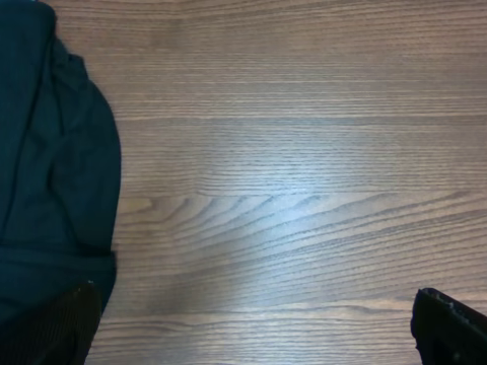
Q1. How much lateral travel brings the tool tip in line with the black garment at pixel 25,140?
A1. 22.5 cm left

Q2. How far forward of the tool tip is the black garment at pixel 25,140, along the tool axis?
A2. 23.1 cm

